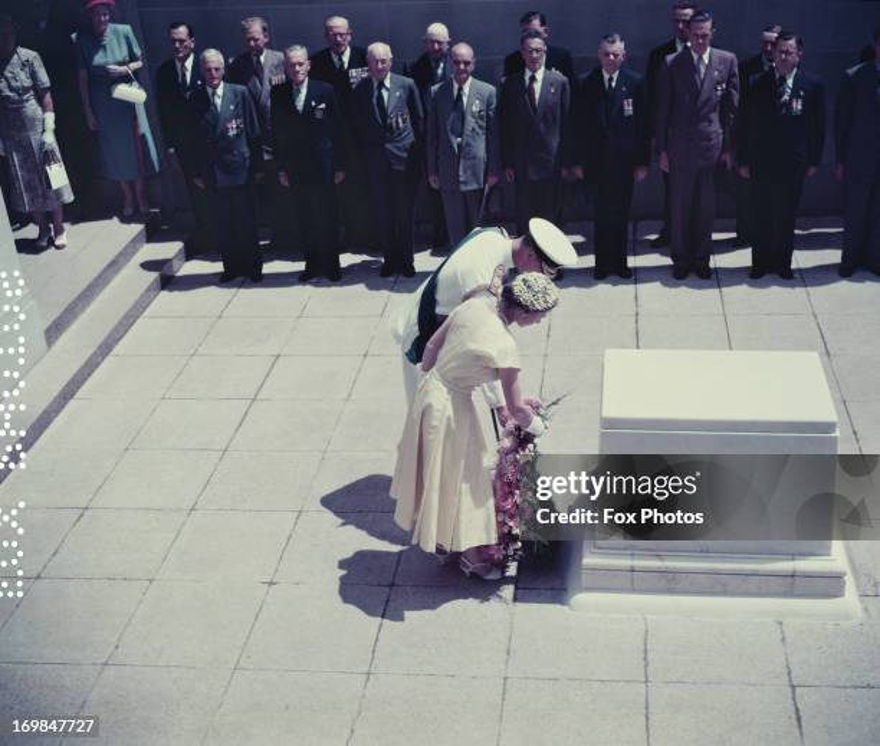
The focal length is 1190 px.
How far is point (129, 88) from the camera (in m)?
10.516
